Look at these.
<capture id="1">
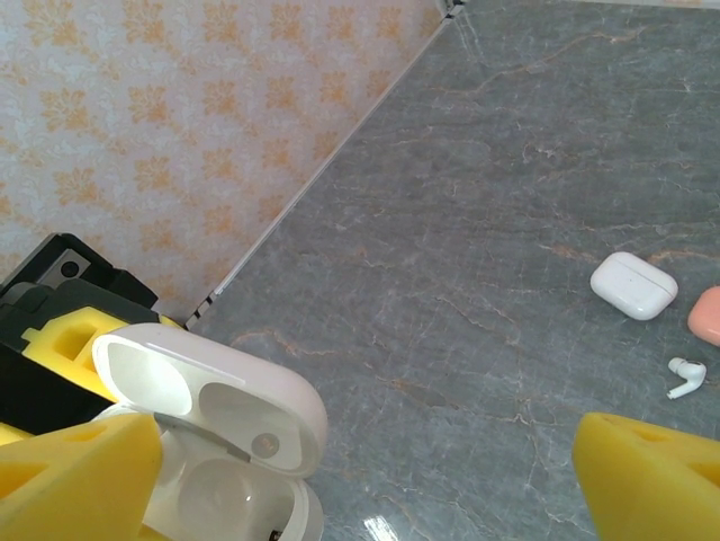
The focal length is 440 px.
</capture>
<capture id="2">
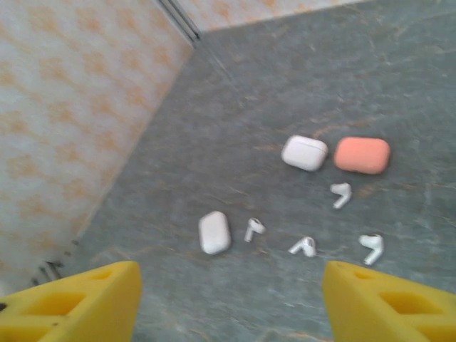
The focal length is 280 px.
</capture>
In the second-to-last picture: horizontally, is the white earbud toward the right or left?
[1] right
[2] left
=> [1] right
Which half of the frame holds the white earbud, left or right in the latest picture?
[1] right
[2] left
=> [1] right
